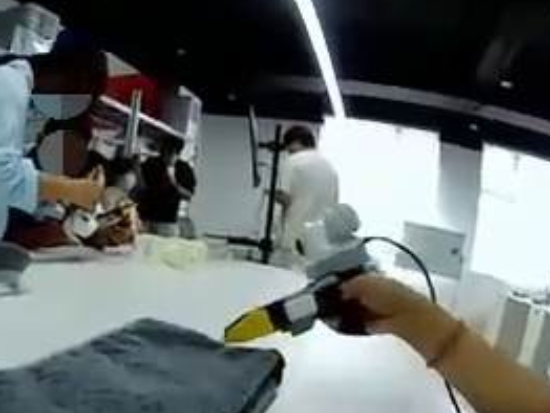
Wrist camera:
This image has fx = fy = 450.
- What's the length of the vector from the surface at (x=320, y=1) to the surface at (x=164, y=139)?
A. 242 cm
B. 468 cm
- A
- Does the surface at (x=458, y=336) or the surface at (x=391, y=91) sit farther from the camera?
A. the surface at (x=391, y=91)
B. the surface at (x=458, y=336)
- A
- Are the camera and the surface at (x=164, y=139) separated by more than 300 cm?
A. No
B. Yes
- B
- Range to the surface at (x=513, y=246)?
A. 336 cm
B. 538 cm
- B
